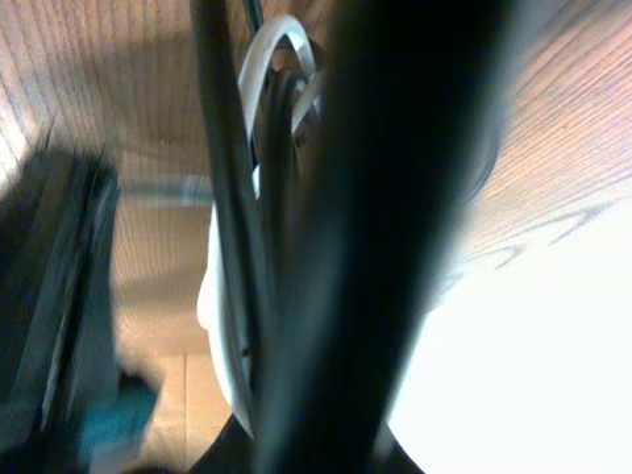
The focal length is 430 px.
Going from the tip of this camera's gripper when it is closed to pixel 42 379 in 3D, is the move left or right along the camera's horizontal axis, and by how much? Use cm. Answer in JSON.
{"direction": "left", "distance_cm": 7.5}

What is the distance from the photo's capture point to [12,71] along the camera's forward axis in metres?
0.151

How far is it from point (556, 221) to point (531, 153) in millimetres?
144

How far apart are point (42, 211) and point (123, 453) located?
0.292ft

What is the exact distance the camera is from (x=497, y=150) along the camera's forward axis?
239 mm

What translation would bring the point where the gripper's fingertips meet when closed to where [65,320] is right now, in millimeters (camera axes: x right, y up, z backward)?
(-71, 9, -28)

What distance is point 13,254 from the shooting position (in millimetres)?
118

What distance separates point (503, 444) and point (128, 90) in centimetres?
71.7

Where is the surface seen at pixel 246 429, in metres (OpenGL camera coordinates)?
(-0.011, -0.030, -0.066)

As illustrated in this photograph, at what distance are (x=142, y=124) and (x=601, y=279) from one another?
20.96 inches

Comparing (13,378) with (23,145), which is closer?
(13,378)

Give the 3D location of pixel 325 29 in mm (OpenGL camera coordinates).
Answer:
(3, 71, -145)

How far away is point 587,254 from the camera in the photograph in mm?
476

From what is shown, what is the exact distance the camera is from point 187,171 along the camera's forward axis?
0.230 m

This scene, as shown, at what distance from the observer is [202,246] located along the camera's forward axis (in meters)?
0.342

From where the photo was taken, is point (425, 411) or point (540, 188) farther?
point (425, 411)

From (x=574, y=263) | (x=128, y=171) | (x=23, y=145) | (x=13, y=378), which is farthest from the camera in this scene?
(x=574, y=263)

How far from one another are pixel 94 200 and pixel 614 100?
232 millimetres

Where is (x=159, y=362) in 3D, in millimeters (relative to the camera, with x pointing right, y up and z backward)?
(-391, -315, -1060)

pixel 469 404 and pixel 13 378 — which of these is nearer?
pixel 13 378

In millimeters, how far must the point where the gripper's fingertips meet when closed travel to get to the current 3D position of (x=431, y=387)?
757

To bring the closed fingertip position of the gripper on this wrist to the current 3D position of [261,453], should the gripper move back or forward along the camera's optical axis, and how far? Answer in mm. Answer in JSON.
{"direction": "back", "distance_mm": 34}

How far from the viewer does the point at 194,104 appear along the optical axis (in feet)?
0.588

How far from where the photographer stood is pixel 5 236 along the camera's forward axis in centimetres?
12.1

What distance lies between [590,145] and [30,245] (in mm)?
274

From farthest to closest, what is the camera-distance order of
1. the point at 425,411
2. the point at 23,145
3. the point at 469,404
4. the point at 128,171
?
1. the point at 425,411
2. the point at 469,404
3. the point at 128,171
4. the point at 23,145

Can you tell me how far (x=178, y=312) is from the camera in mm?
580
